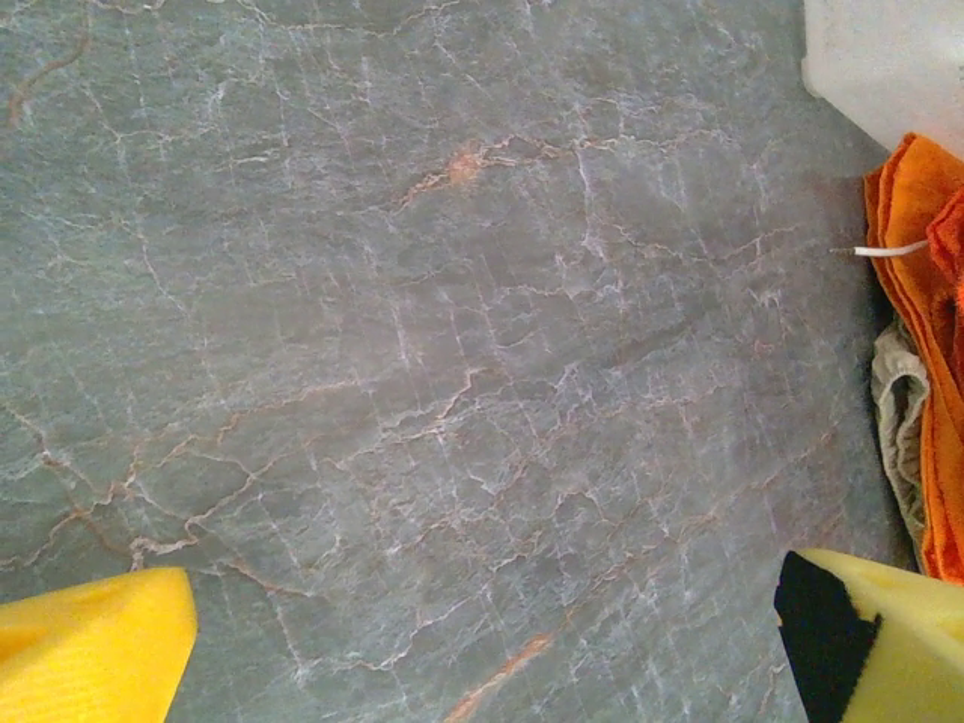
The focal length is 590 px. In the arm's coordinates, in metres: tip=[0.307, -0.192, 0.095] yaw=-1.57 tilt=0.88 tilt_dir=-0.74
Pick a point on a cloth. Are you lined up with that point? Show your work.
Cloth: at (898, 383)
Spot straight below the gripper: (291, 531)
Gap right in the image ≈ 0.382 m
Gap up in the image ≈ 0.060 m
Image right, in the arm's axes = (cos(yaw), sin(yaw)) = (cos(-1.57), sin(-1.57)) = (0.001, -1.000)
Image up, in the arm's axes = (-sin(yaw), cos(yaw)) = (1.000, 0.001)
Move = gap right · image right + gap up · image up = 0.382 · (0.001, -1.000) + 0.060 · (1.000, 0.001) = (0.060, -0.382) m
Goal = tip + move = (0.307, -0.192) + (0.060, -0.382) = (0.367, -0.574) m
Distance to move = √(0.060² + (-0.382)²) = 0.387 m
Lined up (within 0.02 m)? 0.387 ≥ 0.02, so no
